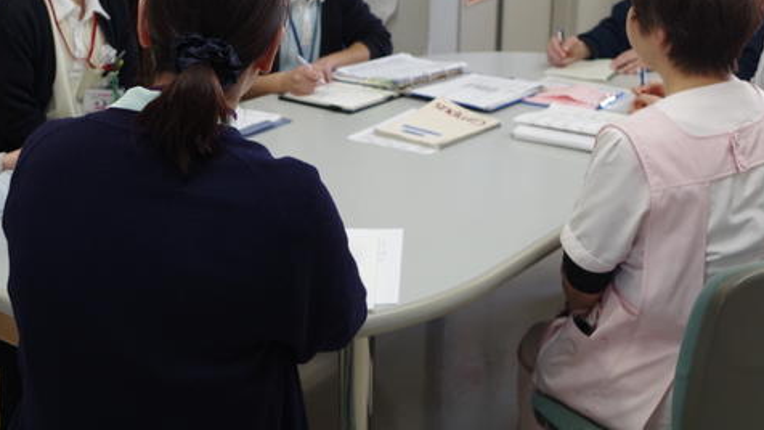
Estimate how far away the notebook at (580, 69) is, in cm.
288.8
